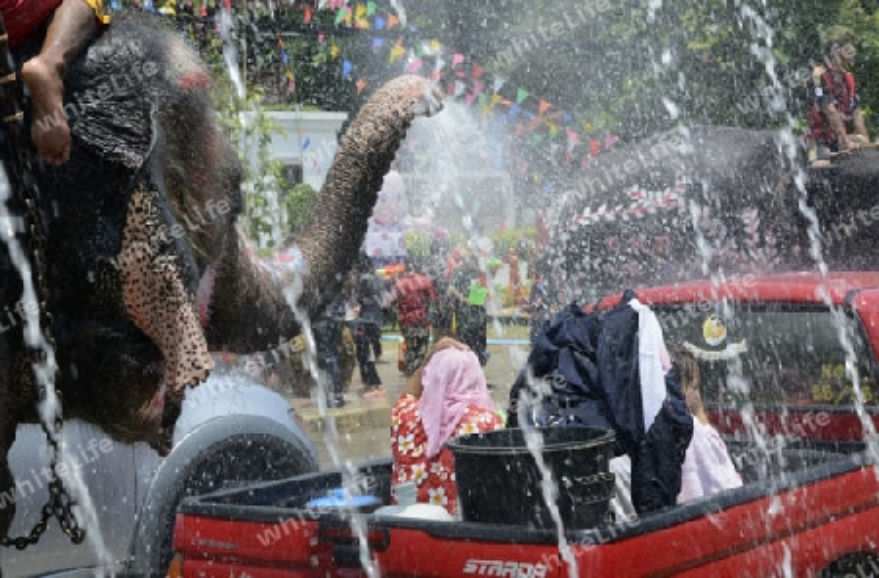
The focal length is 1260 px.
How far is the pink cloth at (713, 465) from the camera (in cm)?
477.0
